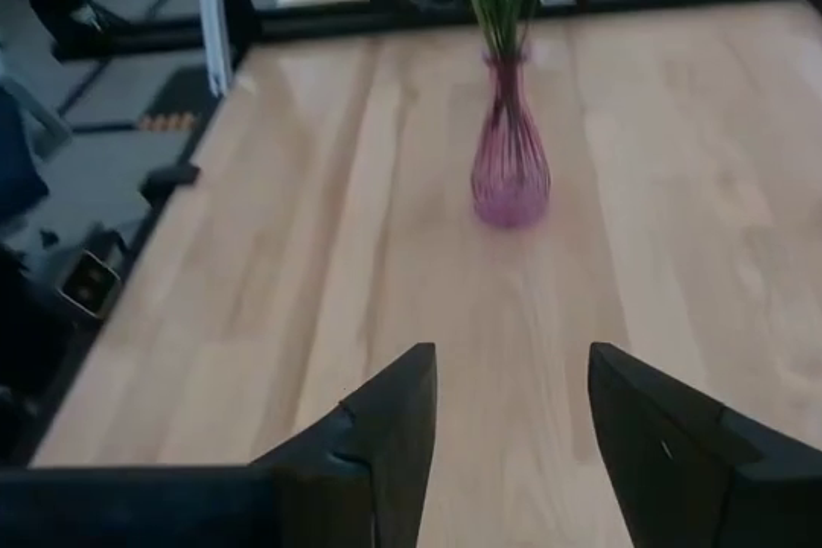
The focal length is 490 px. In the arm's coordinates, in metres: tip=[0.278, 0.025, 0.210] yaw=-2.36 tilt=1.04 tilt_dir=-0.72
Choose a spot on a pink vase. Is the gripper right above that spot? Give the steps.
Pink vase: at (510, 145)
Going straight down, the gripper lands at: (532, 546)
Error right in the image ≈ 0.005 m (measured parallel to the ground, though from here the point appears left of the landing spot)
Error up in the image ≈ 0.262 m
Image right, in the arm's axes = (cos(yaw), sin(yaw)) = (cos(-2.36), sin(-2.36)) = (-0.710, -0.704)
Image up, in the arm's axes = (-sin(yaw), cos(yaw)) = (0.704, -0.710)
Move = error right × image right + error up × image up = 0.005 × (-0.710, -0.704) + 0.262 × (0.704, -0.710) = (0.181, -0.190) m
Target = tip + move = (0.278, 0.025) + (0.181, -0.190) = (0.459, -0.165) m
Distance to move = √(0.181² + (-0.190)²) = 0.262 m
Lined up (within 0.02 m)? 0.262 ≥ 0.02, so no
